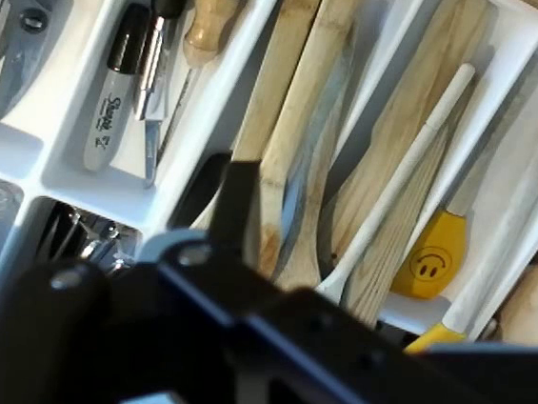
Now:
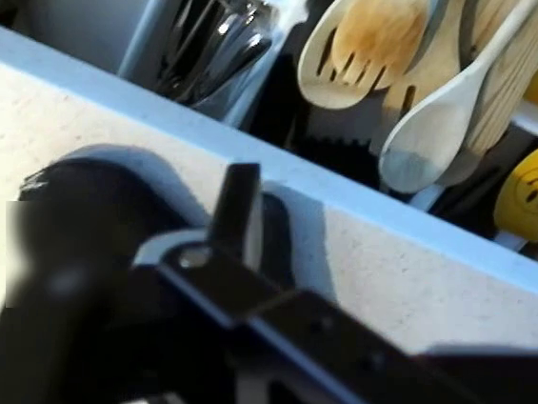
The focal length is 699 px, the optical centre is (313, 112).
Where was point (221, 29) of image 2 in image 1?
[84, 253]
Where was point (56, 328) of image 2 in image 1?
on the gripper
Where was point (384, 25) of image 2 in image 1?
hidden
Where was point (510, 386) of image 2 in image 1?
on the gripper
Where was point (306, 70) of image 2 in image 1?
hidden
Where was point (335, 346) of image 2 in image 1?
on the gripper
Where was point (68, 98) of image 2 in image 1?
out of view
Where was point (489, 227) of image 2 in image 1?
out of view
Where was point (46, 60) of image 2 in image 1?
out of view
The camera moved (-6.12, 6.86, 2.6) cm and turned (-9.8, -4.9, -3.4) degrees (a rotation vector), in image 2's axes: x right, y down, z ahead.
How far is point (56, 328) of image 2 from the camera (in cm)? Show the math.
Same point in image 1: it moves with the camera, so can't triangulate
Estimated depth ≈ 9.6 cm
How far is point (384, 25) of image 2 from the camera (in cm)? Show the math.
Same point in image 1: hidden, so can't triangulate
Estimated depth ≈ 49.0 cm
